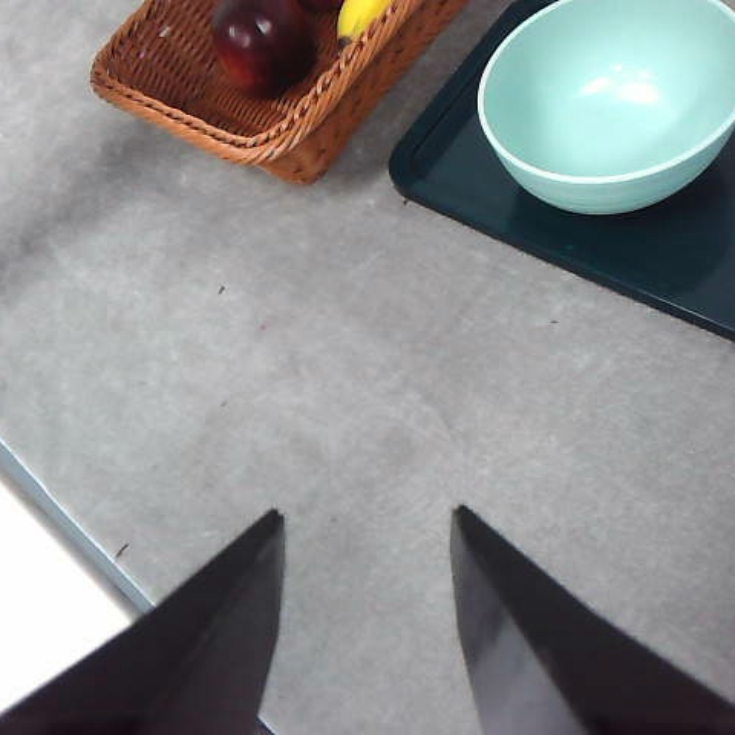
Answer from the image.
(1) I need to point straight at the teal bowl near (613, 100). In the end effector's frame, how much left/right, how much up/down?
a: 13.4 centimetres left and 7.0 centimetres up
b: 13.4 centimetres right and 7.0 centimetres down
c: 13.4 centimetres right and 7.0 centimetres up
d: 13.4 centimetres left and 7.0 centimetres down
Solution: c
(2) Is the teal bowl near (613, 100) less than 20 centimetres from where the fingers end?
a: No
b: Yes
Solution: a
